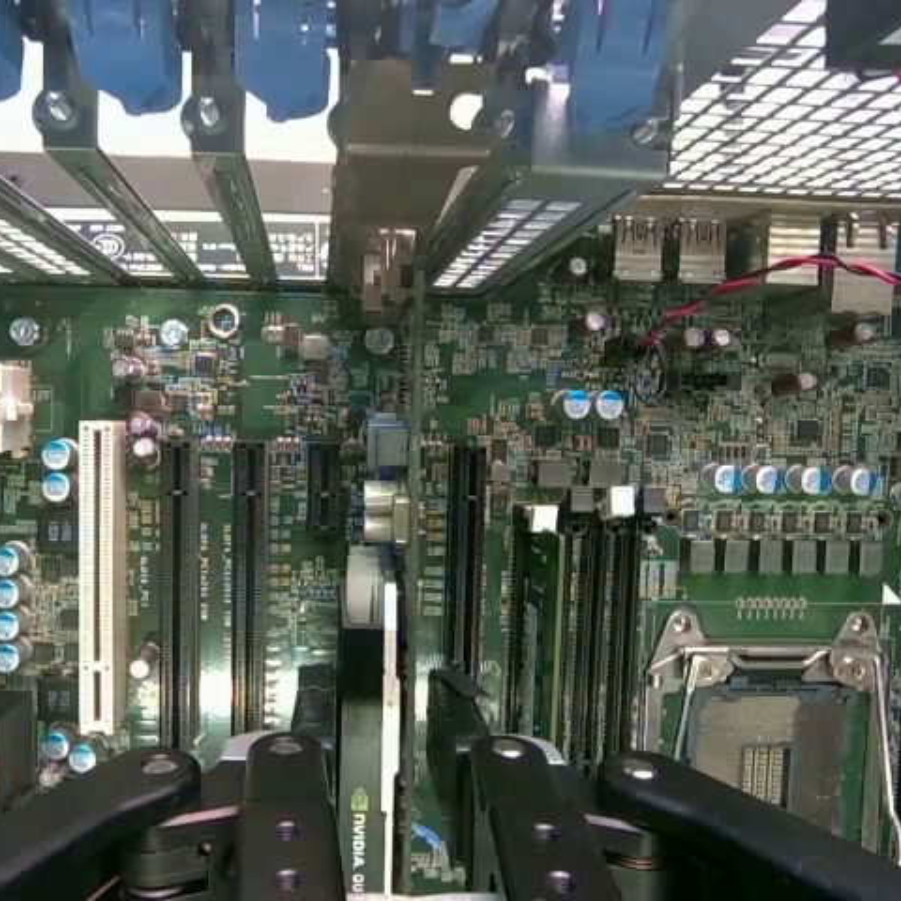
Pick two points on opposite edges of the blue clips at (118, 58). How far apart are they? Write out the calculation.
True size ~ 1.3 cm
Edge pixels: (76, 58), (181, 58)
Size in the image = 181 - 76 = 105 px
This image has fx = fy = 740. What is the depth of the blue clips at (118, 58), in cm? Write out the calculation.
Distance from the camera = focal length * true size / size in the image = 740 * 1.3 / 105 = 9.2 cm
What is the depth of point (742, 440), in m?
0.218
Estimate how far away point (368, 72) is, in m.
0.098
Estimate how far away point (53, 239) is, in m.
0.157
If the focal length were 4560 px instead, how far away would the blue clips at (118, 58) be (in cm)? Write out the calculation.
Distance from the camera = focal length * true size / size in the image = 4560 * 1.3 / 105 = 56.5 cm
